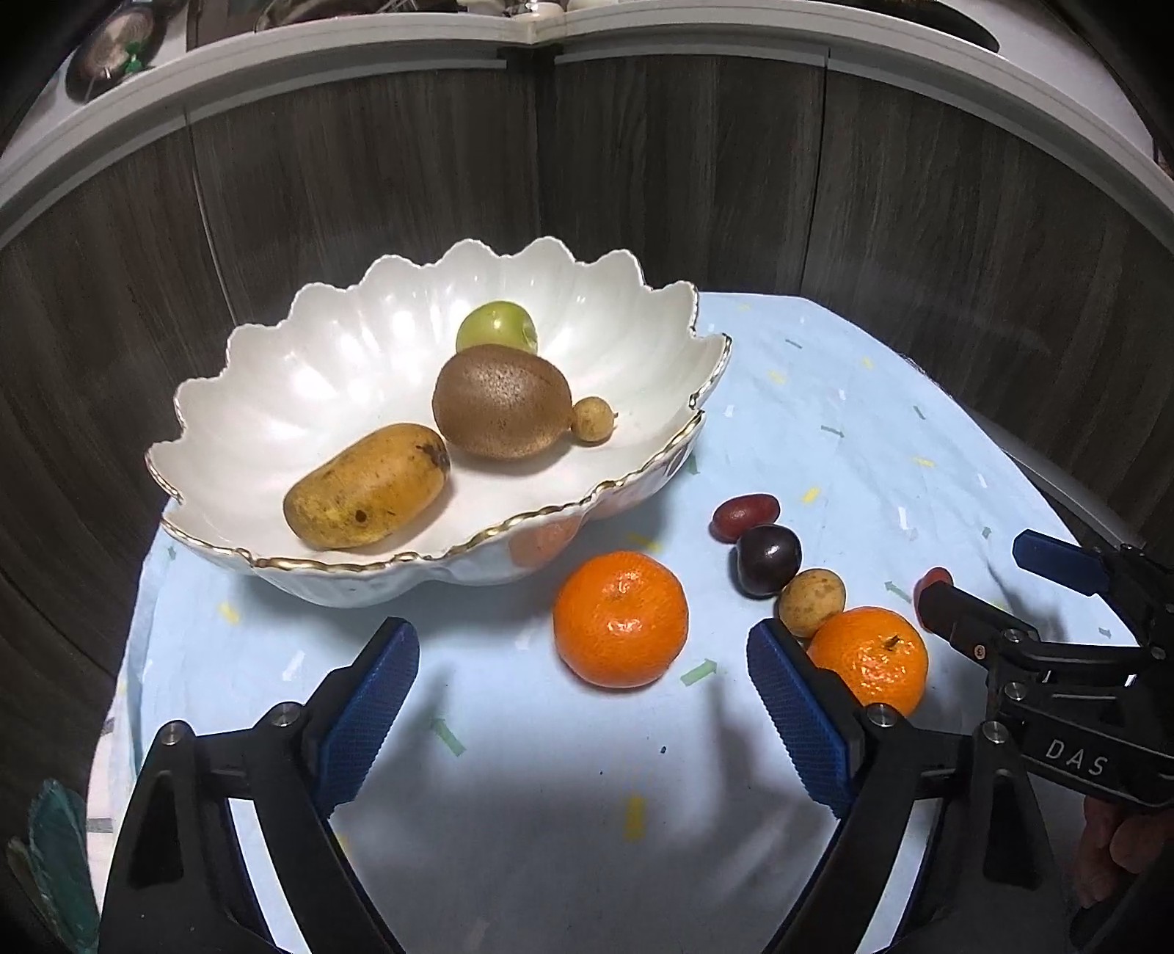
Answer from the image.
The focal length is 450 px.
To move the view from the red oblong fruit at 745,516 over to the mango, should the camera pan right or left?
left

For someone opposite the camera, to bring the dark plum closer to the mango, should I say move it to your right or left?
right

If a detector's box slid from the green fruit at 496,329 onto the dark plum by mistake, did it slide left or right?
right

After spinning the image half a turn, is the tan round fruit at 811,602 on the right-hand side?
no

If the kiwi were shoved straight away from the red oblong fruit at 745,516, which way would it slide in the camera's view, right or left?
left

